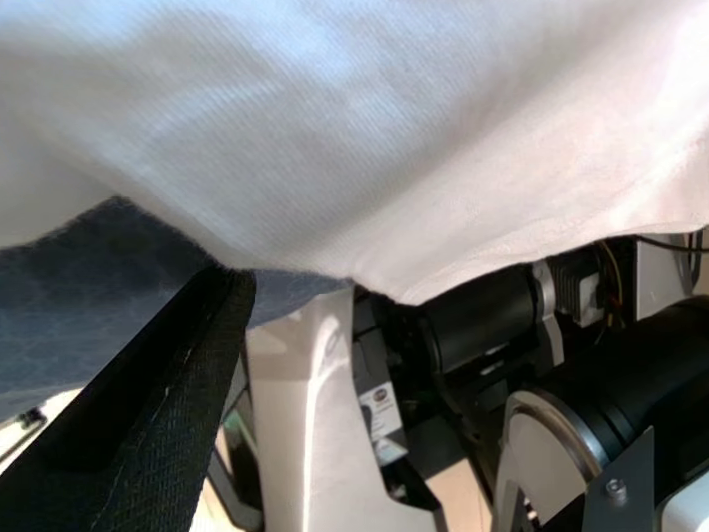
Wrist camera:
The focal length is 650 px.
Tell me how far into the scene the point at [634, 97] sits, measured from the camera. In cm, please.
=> Approx. 14.2 centimetres
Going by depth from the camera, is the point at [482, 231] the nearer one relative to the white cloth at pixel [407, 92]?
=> No
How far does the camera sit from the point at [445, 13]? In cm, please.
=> Approx. 7.8 centimetres
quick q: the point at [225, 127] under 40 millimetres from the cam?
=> No
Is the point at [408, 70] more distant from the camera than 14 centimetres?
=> No
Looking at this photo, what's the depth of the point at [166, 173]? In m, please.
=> Approx. 0.070 metres
